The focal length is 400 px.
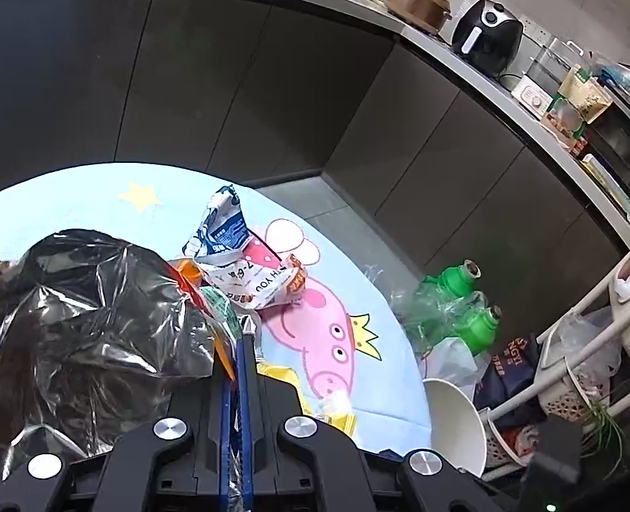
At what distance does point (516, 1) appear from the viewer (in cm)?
145.1

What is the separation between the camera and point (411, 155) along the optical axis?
1502 mm

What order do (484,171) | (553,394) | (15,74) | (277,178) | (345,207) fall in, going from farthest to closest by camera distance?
(345,207) → (277,178) → (484,171) → (553,394) → (15,74)

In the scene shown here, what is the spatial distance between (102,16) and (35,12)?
141mm

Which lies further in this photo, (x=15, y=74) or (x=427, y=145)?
(x=427, y=145)

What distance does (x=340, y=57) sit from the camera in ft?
4.03

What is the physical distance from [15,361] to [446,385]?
63.9 cm

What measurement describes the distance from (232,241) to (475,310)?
900 mm

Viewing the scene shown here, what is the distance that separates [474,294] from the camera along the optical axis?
43.04 inches

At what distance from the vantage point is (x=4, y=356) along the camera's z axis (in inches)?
3.60

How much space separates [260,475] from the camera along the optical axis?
0.07m

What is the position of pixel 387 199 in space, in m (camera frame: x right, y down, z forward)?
(0.306, -0.231, 1.637)

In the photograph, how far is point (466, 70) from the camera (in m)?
1.24

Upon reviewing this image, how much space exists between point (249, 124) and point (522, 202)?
0.97 m

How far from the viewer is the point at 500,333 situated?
4.766 ft

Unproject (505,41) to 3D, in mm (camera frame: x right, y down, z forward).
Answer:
(817, -838, 1310)

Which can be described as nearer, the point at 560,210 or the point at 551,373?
the point at 551,373
